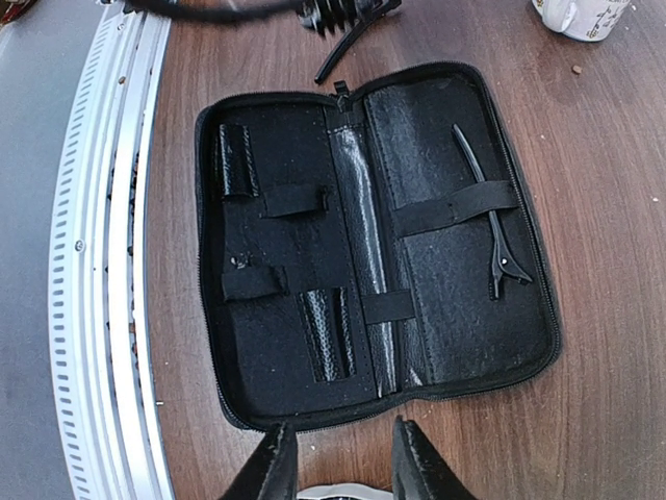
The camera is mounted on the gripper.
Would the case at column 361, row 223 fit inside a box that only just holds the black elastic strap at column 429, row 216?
no
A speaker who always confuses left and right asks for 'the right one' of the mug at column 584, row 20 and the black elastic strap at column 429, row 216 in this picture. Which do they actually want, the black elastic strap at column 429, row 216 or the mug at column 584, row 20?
the black elastic strap
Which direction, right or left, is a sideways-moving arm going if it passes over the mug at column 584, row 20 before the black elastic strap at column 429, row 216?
left
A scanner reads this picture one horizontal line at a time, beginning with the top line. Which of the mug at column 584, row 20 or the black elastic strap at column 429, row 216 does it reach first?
the mug
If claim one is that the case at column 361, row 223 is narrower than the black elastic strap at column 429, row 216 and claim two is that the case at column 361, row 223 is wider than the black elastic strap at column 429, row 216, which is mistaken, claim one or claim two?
claim one
